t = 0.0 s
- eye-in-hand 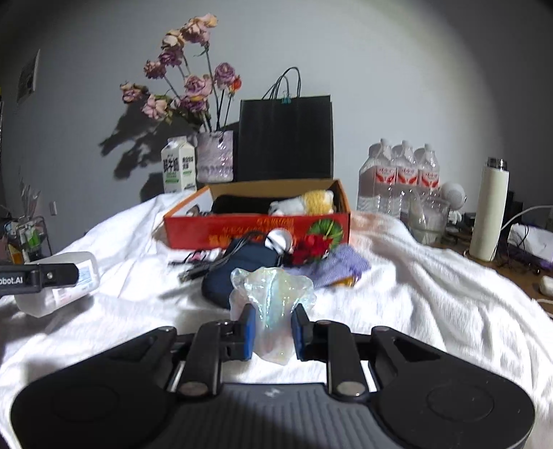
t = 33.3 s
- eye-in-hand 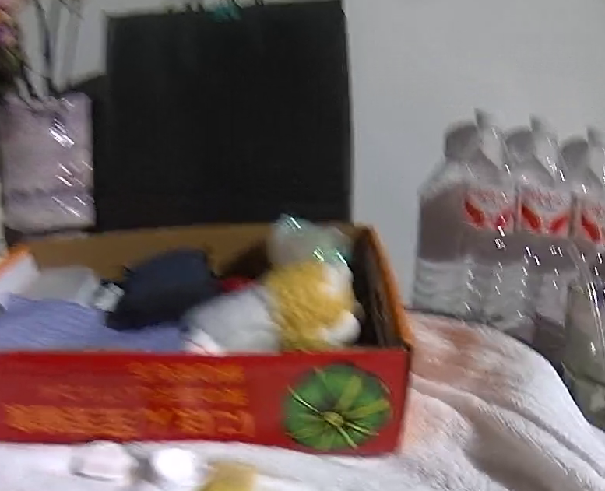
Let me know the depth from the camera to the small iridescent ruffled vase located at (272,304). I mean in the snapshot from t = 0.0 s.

Roughly 0.131 metres

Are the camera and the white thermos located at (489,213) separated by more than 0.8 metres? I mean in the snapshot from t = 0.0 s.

No

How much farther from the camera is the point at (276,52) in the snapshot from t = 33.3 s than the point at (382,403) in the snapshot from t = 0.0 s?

0.483 metres

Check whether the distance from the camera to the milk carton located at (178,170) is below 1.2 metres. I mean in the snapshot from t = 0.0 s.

Yes

